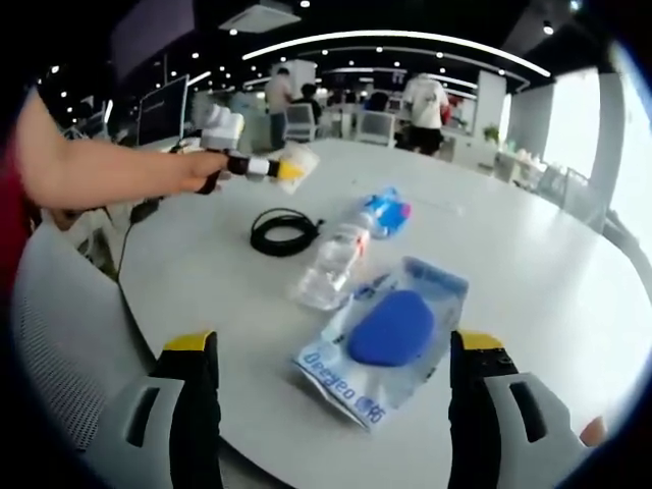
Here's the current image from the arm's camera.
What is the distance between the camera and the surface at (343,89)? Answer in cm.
291.8 centimeters

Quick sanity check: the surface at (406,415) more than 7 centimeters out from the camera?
yep

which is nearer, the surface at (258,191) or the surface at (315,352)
the surface at (315,352)

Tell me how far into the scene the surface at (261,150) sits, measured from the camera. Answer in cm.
375.7 centimeters

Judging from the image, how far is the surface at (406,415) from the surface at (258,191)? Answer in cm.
53.9 centimeters

